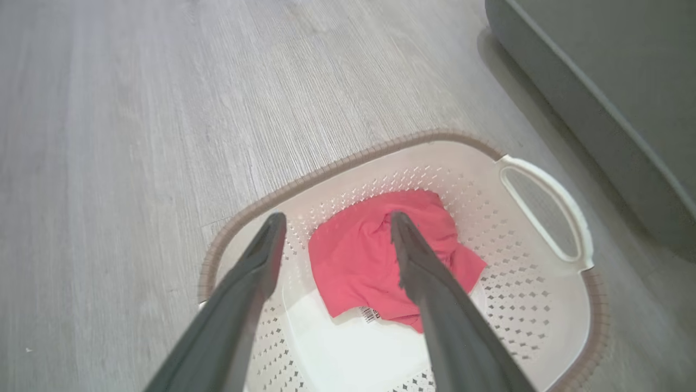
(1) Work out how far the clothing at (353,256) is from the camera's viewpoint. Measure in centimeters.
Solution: 29.3
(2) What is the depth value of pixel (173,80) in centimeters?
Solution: 46.7
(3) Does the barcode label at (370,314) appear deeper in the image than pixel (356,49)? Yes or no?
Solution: no
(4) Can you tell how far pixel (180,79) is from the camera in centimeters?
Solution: 46.8
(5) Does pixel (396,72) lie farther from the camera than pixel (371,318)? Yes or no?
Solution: yes
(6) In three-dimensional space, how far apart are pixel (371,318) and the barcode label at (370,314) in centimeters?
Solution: 0.5
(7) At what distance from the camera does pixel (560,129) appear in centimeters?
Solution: 44.1
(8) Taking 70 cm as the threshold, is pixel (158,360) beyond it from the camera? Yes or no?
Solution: no
